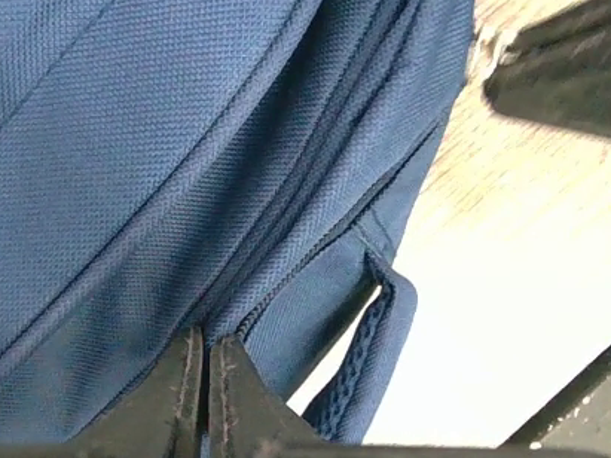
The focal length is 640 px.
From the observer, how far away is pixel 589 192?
11.54 inches

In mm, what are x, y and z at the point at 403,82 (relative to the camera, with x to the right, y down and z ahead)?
(20, -30, 139)

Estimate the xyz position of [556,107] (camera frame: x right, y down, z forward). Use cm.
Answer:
(5.4, -2.6, 15.2)

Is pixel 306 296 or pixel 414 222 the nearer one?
pixel 306 296

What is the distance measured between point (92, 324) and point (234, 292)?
33mm

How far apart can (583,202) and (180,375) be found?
23.3 cm

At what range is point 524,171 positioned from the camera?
28.2 cm

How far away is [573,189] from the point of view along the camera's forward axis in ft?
0.952

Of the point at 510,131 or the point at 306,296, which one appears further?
the point at 510,131

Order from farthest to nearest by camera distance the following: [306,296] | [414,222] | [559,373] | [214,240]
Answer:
1. [559,373]
2. [414,222]
3. [306,296]
4. [214,240]

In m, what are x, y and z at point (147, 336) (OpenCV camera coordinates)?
(-0.037, 0.025, 0.147)

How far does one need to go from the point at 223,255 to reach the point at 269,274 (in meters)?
0.011

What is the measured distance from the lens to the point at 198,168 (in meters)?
0.131

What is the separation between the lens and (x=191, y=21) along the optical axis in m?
0.125

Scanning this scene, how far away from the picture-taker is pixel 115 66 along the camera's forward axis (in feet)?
0.405

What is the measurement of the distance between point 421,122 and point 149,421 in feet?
0.307

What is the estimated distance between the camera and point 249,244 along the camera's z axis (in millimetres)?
142

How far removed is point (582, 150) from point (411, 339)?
10.8 cm

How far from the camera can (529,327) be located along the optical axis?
0.943 feet

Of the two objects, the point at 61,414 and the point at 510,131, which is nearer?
the point at 61,414

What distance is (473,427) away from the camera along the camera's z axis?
281 mm

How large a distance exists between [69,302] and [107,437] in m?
0.054

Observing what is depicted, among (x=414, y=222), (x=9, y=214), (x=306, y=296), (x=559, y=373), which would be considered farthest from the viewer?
(x=559, y=373)
